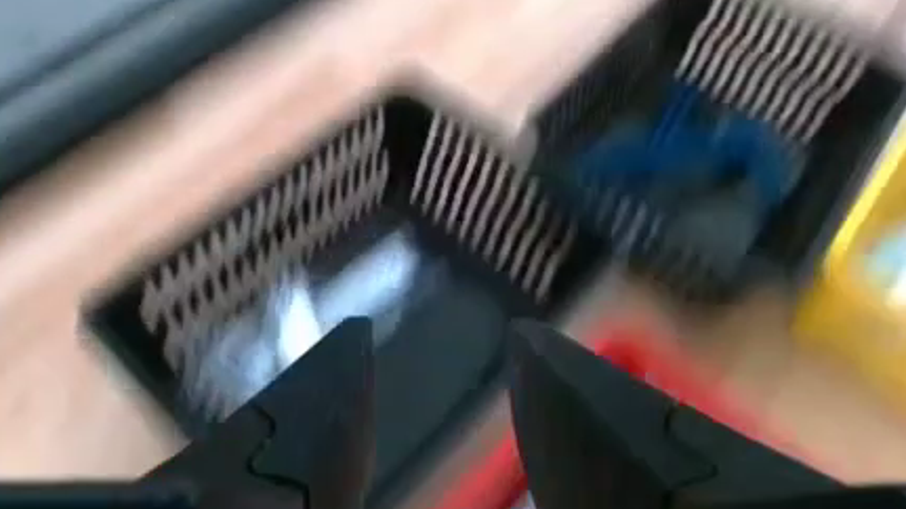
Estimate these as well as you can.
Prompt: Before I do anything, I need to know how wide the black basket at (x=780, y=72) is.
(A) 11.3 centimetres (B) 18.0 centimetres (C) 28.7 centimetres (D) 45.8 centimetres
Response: (A)

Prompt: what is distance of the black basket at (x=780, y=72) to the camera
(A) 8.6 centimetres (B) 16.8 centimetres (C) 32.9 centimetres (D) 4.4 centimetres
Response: (C)

